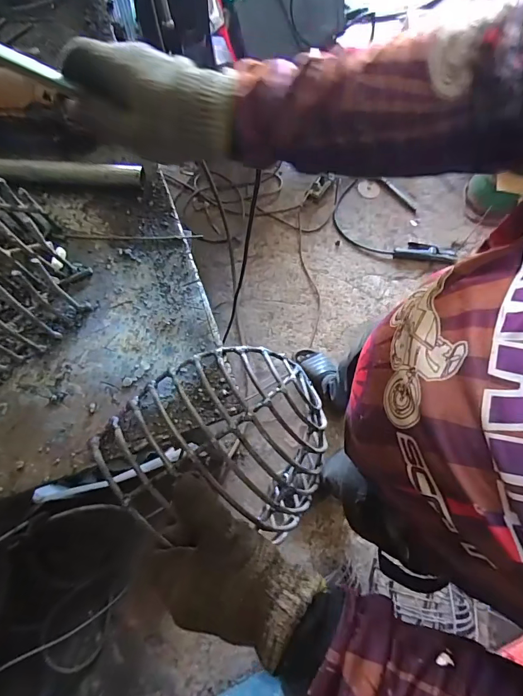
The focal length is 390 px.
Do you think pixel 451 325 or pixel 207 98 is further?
pixel 207 98

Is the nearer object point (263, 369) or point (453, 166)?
point (453, 166)

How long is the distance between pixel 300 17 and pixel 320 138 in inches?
52.58

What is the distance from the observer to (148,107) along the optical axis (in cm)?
29.2

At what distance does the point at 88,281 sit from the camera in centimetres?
39.8

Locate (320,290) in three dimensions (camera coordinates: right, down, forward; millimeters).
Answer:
(210, -209, 1404)

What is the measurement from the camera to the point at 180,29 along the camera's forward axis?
53.86 inches

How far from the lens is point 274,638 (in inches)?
10.53

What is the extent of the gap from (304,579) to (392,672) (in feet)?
0.24

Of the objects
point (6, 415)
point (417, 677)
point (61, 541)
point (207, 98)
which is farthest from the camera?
point (61, 541)

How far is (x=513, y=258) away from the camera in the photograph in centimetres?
26.2

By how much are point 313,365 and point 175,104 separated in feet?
3.35

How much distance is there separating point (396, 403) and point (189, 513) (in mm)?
173

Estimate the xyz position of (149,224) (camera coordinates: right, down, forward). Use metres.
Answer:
(-0.122, -0.135, 0.420)

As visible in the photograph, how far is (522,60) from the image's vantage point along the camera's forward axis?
0.23 meters

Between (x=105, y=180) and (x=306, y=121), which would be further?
(x=105, y=180)

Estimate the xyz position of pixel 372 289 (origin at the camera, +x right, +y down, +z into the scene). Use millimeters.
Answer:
(399, -212, 1413)

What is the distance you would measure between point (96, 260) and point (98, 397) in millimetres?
149

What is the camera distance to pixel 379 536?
19.15 inches

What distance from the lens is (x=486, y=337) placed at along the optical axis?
242mm

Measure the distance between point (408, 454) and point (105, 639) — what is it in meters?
1.13

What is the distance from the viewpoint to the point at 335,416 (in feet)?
4.14

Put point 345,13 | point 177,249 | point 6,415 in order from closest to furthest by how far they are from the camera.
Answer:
point 6,415 < point 177,249 < point 345,13
